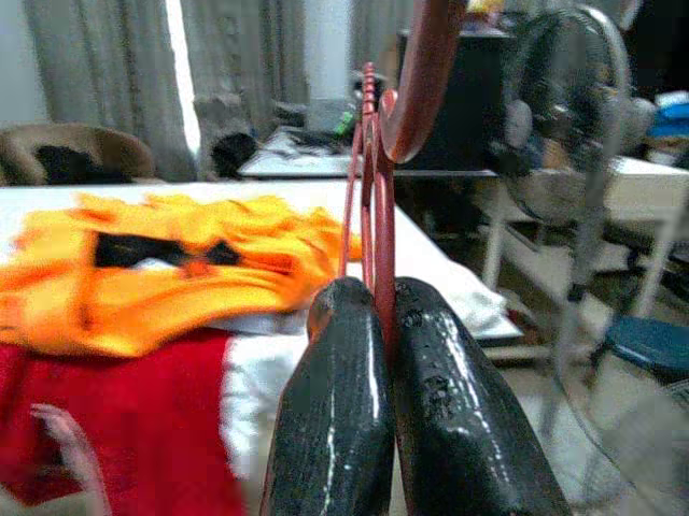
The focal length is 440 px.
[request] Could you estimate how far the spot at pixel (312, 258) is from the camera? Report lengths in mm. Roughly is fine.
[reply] approx. 409 mm
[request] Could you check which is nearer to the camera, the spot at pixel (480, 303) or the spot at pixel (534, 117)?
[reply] the spot at pixel (480, 303)
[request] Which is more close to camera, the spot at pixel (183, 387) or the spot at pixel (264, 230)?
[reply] the spot at pixel (183, 387)
